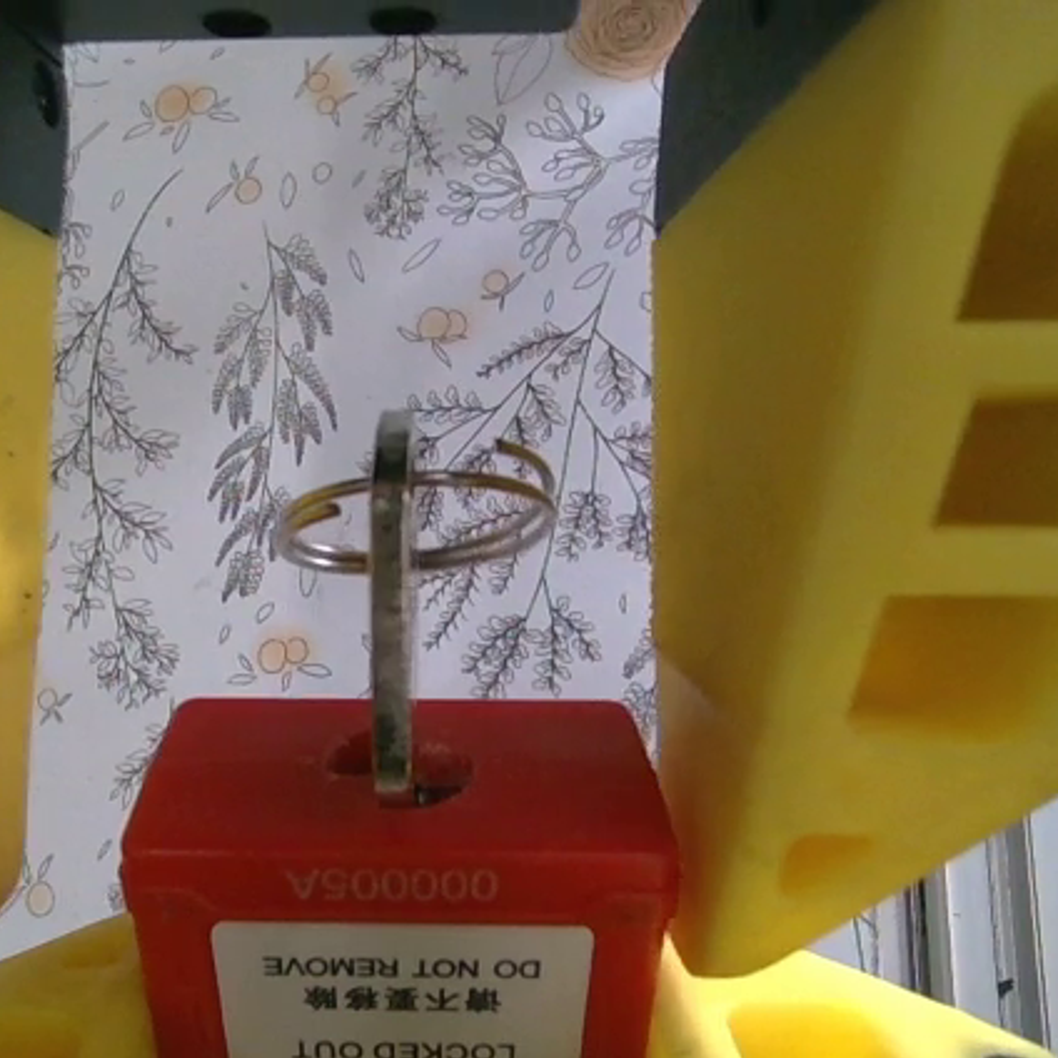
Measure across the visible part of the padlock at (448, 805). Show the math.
True size ≈ 3.7 cm
Edges: (138, 805), (662, 805)
Size in the image = 662 - 138 = 524 px
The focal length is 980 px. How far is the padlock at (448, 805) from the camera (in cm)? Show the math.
Depth = focal length * true size / size in the image = 980 * 3.7 / 524 = 6.9 cm
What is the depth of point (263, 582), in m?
0.260
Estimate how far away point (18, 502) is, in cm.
8.2
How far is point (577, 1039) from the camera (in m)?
0.070
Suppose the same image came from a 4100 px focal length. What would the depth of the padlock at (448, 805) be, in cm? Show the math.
Depth = focal length * true size / size in the image = 4100 * 3.7 / 524 = 29.0 cm
